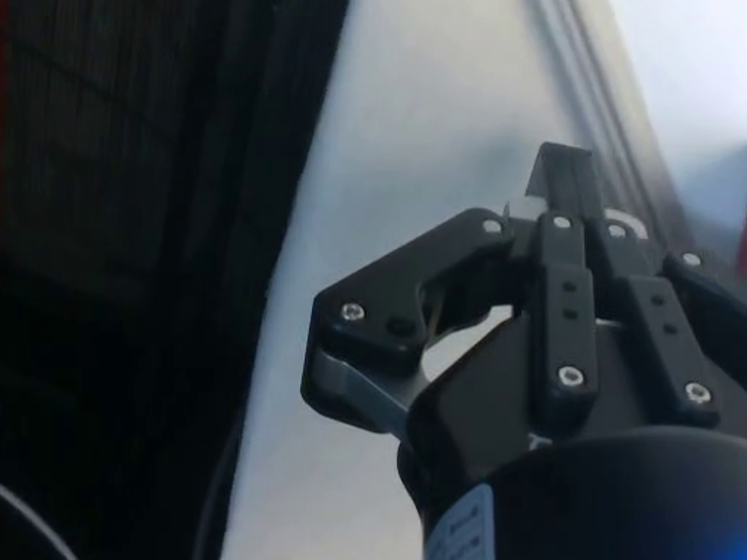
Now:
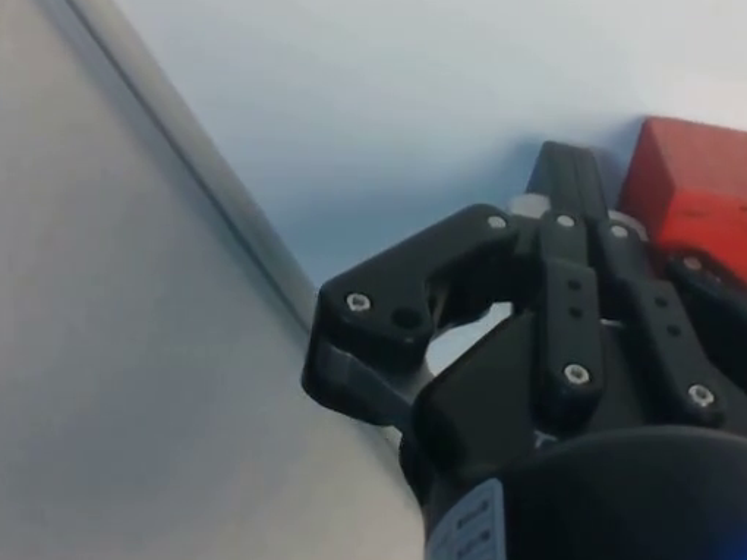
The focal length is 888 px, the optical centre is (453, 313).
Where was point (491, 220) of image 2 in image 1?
moved
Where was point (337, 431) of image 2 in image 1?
hidden
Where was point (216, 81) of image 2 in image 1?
[683, 94]
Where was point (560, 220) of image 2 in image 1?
moved
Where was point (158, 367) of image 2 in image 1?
hidden
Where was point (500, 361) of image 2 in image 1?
moved
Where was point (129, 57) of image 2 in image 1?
[605, 67]
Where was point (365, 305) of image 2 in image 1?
moved
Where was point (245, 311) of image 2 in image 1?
hidden
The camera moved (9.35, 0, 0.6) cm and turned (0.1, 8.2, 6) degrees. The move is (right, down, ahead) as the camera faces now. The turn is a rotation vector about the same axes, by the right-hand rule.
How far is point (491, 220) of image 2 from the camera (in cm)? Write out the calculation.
Same point in image 1: it moved, so can't triangulate
Depth by eye ≈ 19.2 cm
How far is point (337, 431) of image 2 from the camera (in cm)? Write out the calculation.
Same point in image 1: hidden, so can't triangulate
Depth by eye ≈ 34.7 cm
